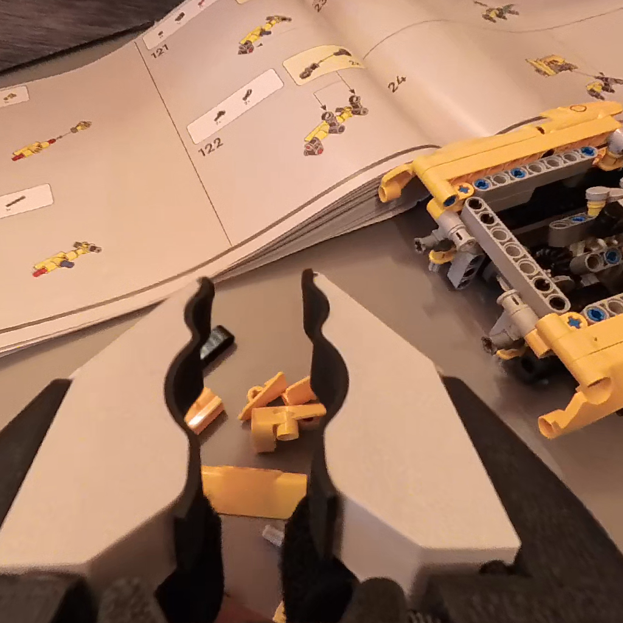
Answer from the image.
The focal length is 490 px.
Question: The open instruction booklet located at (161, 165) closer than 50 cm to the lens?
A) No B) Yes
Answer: B

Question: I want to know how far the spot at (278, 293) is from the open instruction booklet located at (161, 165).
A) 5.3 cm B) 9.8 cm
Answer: B

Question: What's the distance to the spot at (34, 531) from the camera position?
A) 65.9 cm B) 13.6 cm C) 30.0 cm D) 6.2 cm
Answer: D

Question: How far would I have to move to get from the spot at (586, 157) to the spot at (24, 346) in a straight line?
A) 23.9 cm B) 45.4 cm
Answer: A

